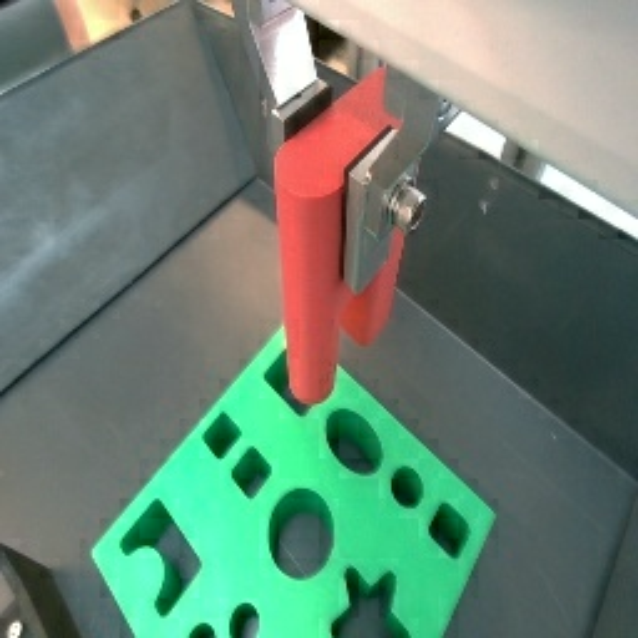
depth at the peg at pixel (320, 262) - 5.0 in
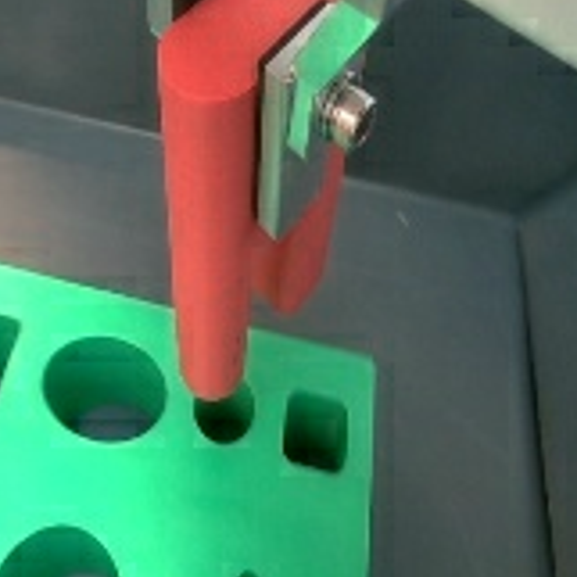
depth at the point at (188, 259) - 5.5 in
